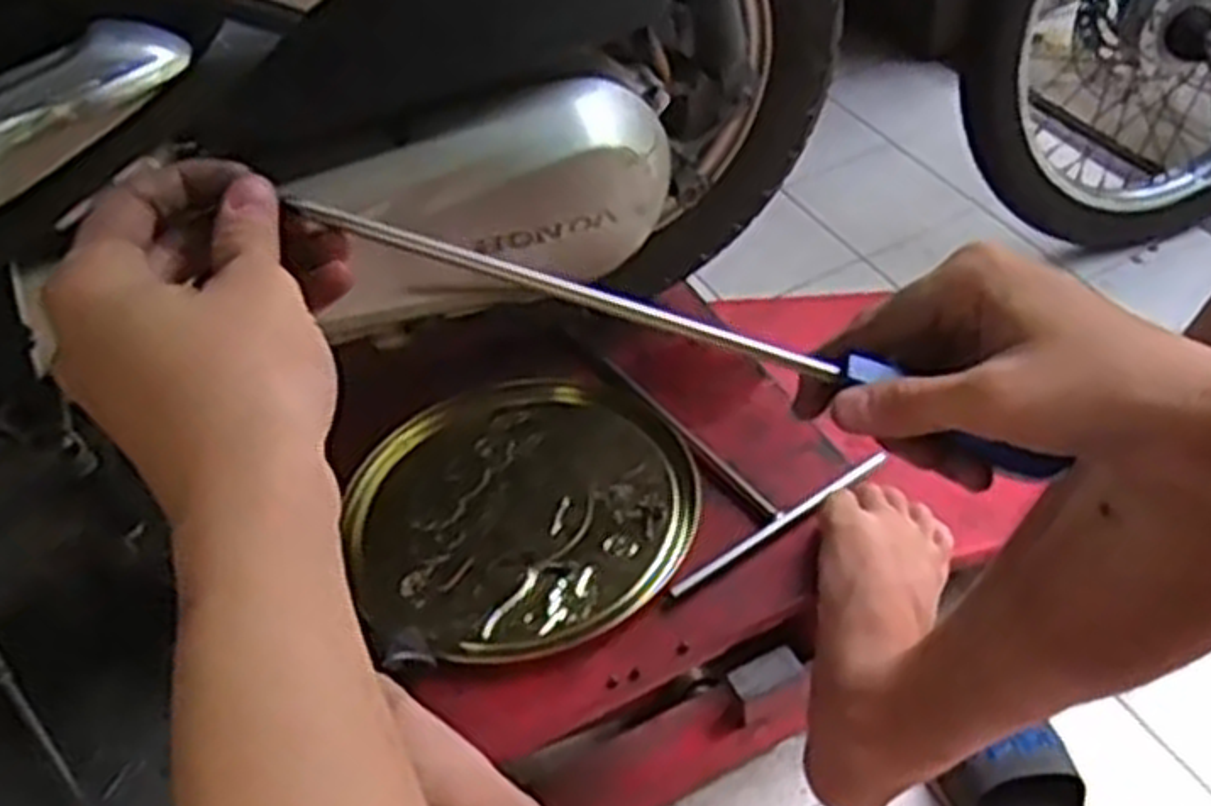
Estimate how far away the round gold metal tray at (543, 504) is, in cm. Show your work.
Opposite edges: (342, 520), (701, 520)
Real size: about 26.8 cm
Size in the image = 701 - 342 = 359 px
Focal length: about 1170 px
Depth = focal length * real size / size in the image = 1170 * 26.8 / 359 = 87.3 cm
